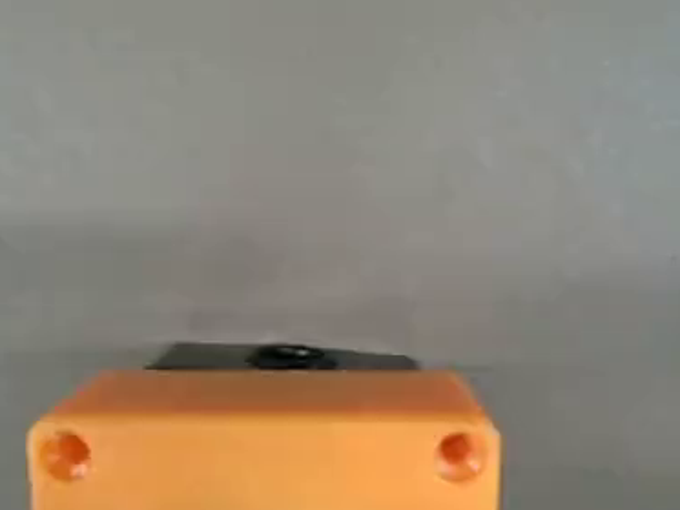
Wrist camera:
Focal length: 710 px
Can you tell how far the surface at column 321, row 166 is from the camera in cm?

18.8 centimeters

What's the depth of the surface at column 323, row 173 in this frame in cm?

18.8 centimeters

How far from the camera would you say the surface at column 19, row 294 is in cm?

18.7 centimeters

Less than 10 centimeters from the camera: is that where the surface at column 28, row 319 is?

no

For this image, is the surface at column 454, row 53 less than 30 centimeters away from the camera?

yes

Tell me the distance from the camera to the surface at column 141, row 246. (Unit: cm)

18.7 centimeters

